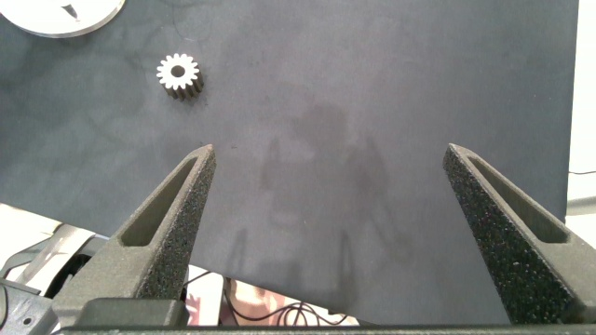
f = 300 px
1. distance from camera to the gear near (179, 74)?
Somewhere near 32cm.
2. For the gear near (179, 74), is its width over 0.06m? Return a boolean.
False
